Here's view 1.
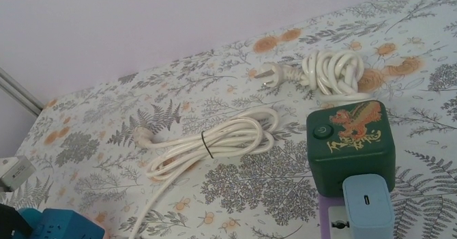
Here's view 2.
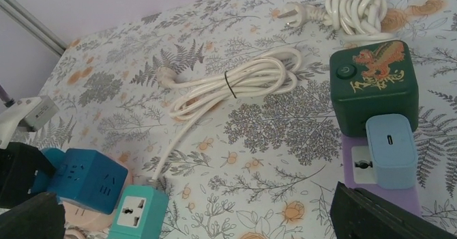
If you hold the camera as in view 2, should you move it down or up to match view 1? up
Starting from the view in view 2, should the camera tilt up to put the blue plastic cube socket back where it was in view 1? yes
